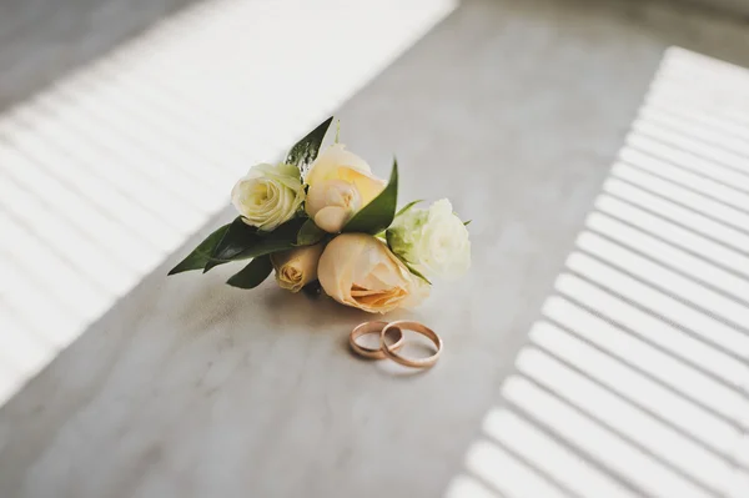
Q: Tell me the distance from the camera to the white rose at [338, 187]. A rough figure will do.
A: 423 mm
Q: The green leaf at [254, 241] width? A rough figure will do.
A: 15 mm
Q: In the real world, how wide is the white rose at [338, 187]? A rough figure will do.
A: 28 mm
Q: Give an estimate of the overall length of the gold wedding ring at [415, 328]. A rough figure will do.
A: 22 mm
